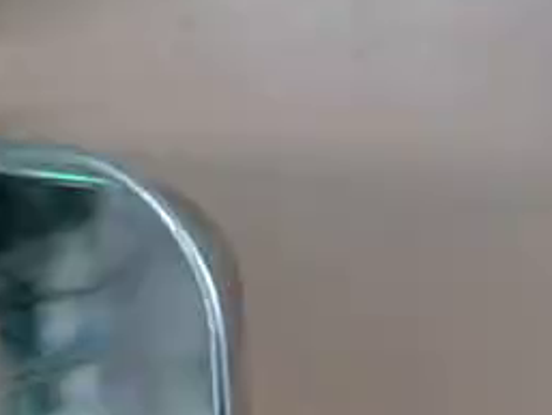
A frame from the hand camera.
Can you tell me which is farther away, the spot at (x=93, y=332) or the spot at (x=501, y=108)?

I think the spot at (x=501, y=108).

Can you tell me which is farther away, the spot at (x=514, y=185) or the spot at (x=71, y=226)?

I think the spot at (x=514, y=185).

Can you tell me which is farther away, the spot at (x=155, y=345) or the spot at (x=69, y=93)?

I think the spot at (x=69, y=93).

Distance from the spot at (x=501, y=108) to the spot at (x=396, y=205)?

About 100 millimeters, straight-line.

